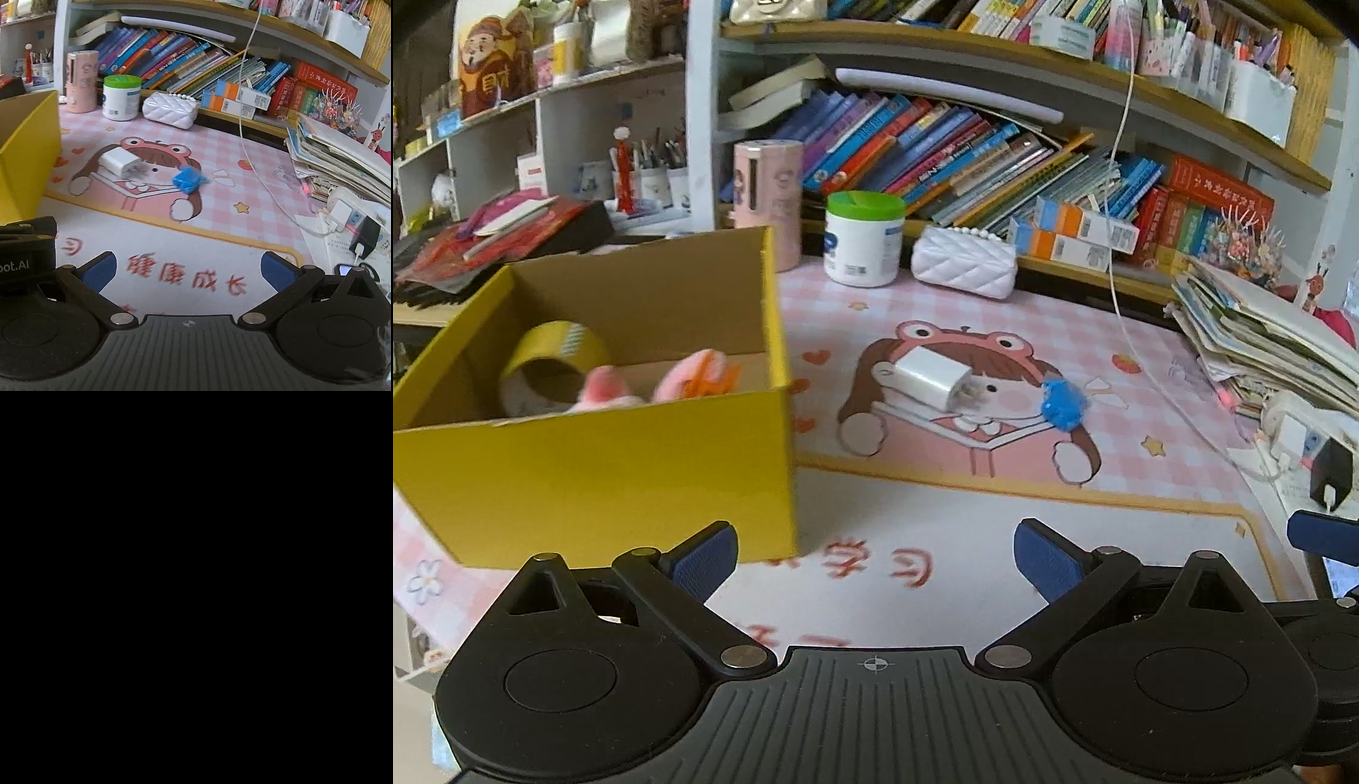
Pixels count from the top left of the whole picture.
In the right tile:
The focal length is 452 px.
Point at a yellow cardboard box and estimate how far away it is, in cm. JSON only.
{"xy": [599, 470], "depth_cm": 16.6}
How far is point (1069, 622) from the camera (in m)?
0.067
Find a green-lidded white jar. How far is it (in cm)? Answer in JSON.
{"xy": [865, 239], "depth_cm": 47.2}
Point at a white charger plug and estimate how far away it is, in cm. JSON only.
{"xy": [931, 377], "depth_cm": 34.3}
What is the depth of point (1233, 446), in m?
0.357
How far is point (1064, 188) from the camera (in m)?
0.547
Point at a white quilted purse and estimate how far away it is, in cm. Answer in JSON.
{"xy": [965, 268], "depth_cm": 49.8}
